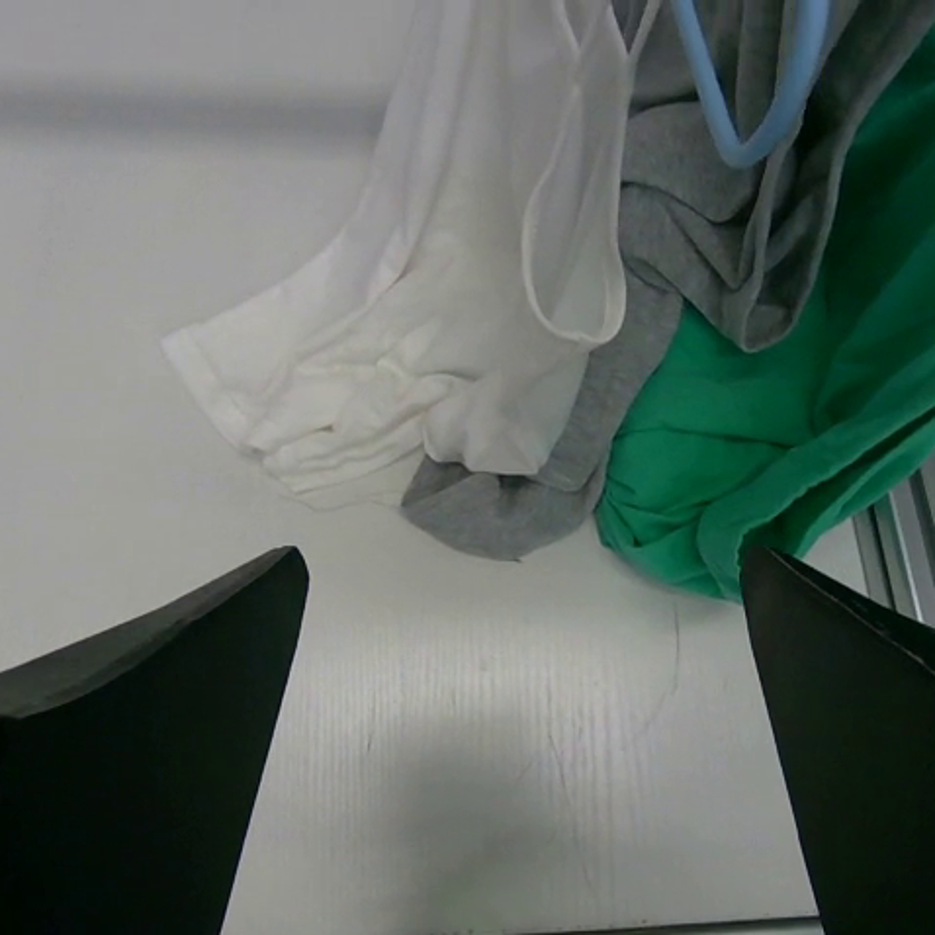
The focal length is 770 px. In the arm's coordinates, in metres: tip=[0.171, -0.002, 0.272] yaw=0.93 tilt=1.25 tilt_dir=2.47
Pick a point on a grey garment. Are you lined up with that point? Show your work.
Grey garment: pixel (722, 239)
Going straight down, the gripper lands at: (487, 696)
Offset right in the image ≈ 0.111 m
Offset up in the image ≈ 0.210 m
Image right, in the arm's axes = (cos(yaw), sin(yaw)) = (cos(0.93), sin(0.93)) = (0.598, 0.802)
Image up, in the arm's axes = (-sin(yaw), cos(yaw)) = (-0.802, 0.598)
Move = offset right × image right + offset up × image up = 0.111 × (0.598, 0.802) + 0.210 × (-0.802, 0.598) = (-0.102, 0.215) m
Target = tip + move = (0.171, -0.002) + (-0.102, 0.215) = (0.069, 0.213) m
Length of the move = √((-0.102)² + 0.215²) = 0.238 m
Lined up (within 0.02 m)? 0.238 ≥ 0.02, so no
